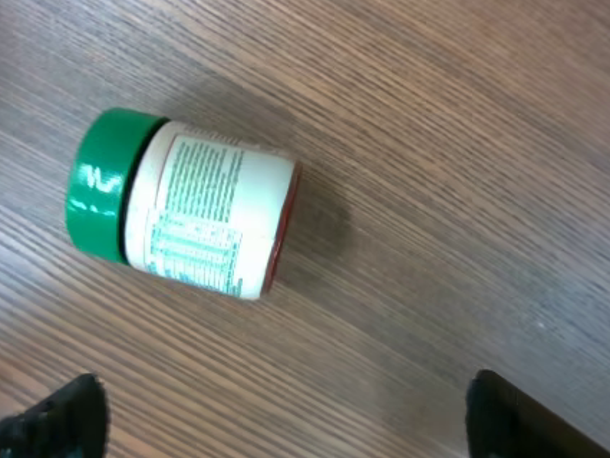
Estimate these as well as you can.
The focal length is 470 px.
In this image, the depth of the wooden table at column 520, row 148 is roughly 22.8 cm.
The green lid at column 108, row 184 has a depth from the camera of 17.4 cm.
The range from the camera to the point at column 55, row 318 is 26.8 cm.
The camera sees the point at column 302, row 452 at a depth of 28.2 cm.
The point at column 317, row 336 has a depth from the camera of 26.1 cm.
